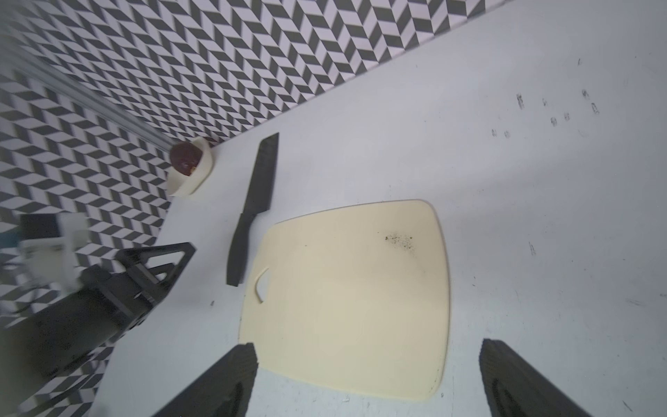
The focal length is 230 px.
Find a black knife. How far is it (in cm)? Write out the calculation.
Pixel: (258, 191)
Opposite edges: (233, 286), (277, 132)
Apparent size = sqrt((277 - 233)^2 + (286 - 132)^2) = 160 px
Real size: about 27.8 cm
Distance = focal length * real size / apparent size = 230 * 27.8 / 160 = 40.0 cm
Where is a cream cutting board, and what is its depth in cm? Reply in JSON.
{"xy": [354, 296], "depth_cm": 26.2}
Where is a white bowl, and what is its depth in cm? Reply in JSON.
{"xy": [202, 171], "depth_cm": 54.3}
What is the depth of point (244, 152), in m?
0.506
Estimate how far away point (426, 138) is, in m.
0.297
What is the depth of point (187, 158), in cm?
58.7
